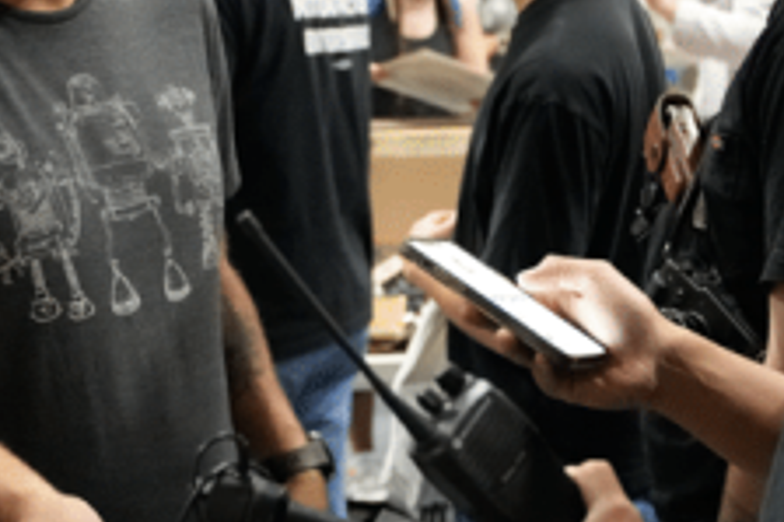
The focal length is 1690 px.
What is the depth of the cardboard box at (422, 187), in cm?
417.2
